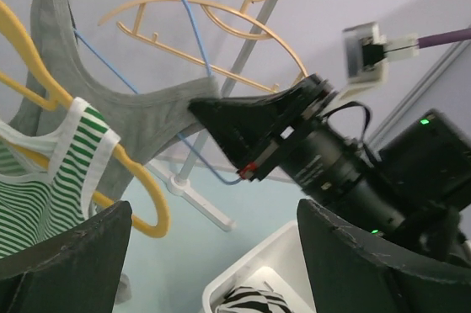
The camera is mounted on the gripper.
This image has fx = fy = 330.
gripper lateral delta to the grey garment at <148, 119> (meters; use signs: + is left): +0.069
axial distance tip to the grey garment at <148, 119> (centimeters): 17.6
